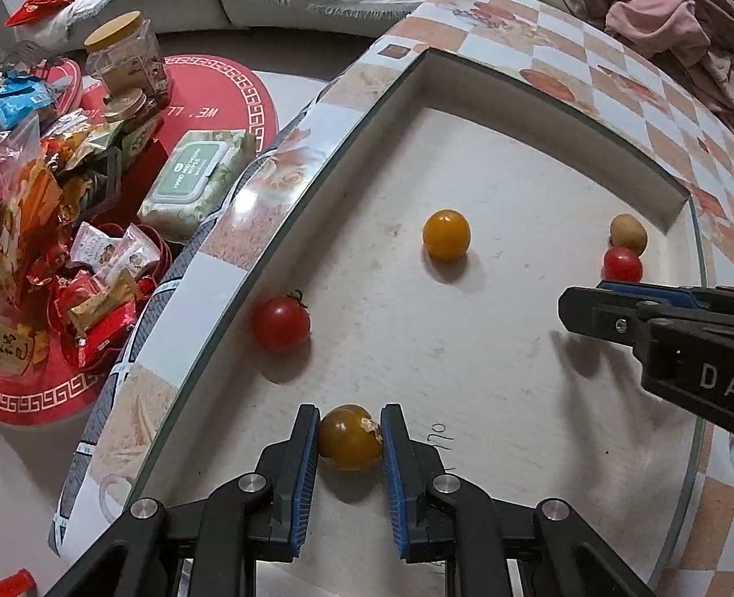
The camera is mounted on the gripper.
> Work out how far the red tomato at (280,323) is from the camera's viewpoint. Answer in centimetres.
Approximately 13 cm
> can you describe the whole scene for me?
a white tray with a dark rim sits on a checkered, floral-patterned surface, with a few small round fruits spread around in it. a black gripper holds one of them near the bottom, and another black gripper reaches in from the right. off to the left there are lots of wrapped snacks, a jar and a pack of wipes on a red round surface.
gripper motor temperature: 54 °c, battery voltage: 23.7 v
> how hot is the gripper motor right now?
the gripper motor is at 54 °c.
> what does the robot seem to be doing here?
it seems to be picking up or placing small tomatoes in a tray.
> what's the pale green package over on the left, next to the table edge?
a pack of wipes
